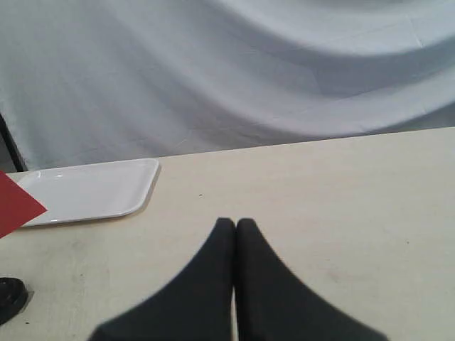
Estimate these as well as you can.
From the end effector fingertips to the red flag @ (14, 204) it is 32.5 cm.
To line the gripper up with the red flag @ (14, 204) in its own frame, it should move 21.5 cm to the left and 9.9 cm down.
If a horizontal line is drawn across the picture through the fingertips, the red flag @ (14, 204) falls above it.
